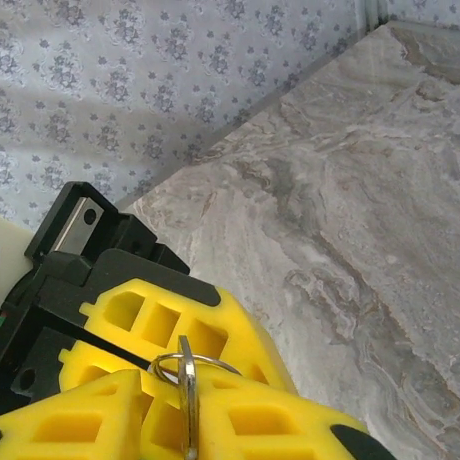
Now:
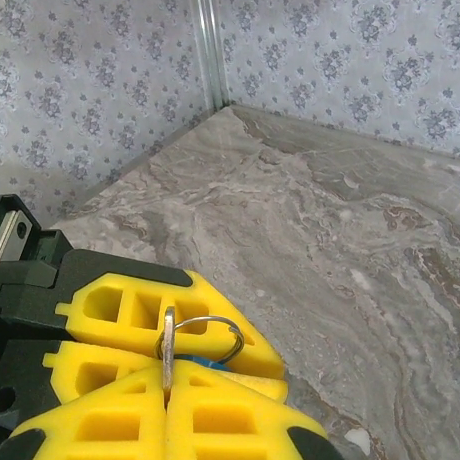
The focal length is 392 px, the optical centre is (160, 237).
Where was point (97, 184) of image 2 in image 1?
[224, 126]
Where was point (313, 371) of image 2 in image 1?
[443, 355]
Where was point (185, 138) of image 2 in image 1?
[325, 70]
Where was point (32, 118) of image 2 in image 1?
[158, 62]
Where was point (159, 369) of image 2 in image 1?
moved
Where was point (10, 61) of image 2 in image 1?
[136, 5]
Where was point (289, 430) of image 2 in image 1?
on the gripper
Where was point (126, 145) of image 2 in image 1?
[256, 82]
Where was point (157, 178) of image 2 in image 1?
[287, 120]
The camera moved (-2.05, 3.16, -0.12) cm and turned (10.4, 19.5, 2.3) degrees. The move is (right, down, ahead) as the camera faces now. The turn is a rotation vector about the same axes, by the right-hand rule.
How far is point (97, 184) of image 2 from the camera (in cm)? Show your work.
In image 1: (224, 126)
Lens distortion: small
With the camera's turn undone = (224, 126) rotated by (-10.4, -19.5, -2.3) degrees = (86, 200)
Disparity in y = 200 - 184 = 16 px
Pixels from centre = 200 - 237 = -37 px
Depth = (focal length * move down - pixels from centre * move ahead) / disparity = (392 * 3.16 - (-37) * (-0.12)) / 16 = (1238.72 - 4.44) / 16 = 1234.28 / 16 = 77.1 cm
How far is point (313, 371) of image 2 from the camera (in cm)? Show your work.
In image 1: (443, 355)
Lens distortion: small
With the camera's turn undone = (443, 355) rotated by (-10.4, -19.5, -2.3) degrees = (291, 403)
Disparity in y = 403 - 371 = 32 px
Pixels from centre = 403 - 237 = 166 px
Depth = (focal length * move down - pixels from centre * move ahead) / disparity = (392 * 3.16 - 166 * (-0.12)) / 32 = (1238.72 - (-19.92)) / 32 = 1258.64 / 32 = 39.3 cm
